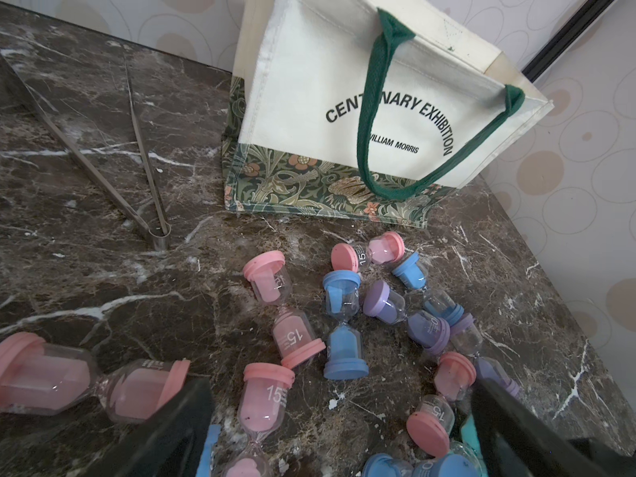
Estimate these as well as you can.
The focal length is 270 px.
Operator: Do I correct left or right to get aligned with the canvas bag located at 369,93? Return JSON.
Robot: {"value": "right"}
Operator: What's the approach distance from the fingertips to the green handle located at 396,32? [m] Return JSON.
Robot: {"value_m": 0.173}
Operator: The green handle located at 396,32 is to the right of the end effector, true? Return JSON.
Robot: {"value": true}
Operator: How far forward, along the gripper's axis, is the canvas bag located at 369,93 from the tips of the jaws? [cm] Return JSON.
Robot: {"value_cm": 17.5}
